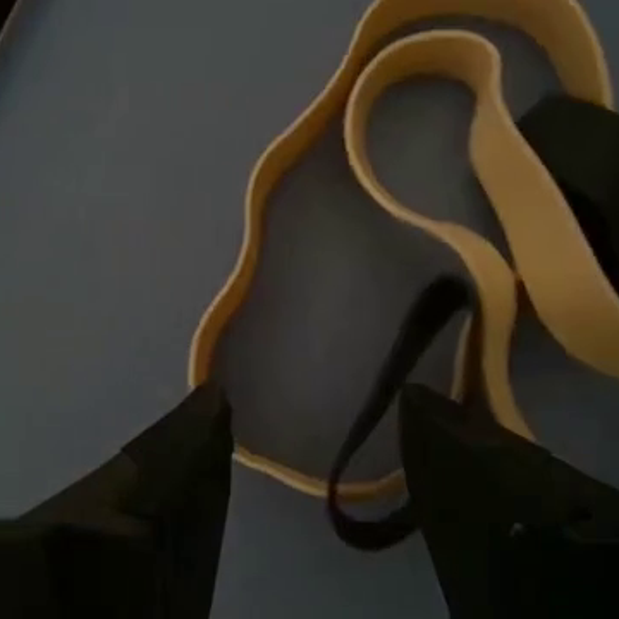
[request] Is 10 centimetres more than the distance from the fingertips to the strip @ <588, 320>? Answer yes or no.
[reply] Yes
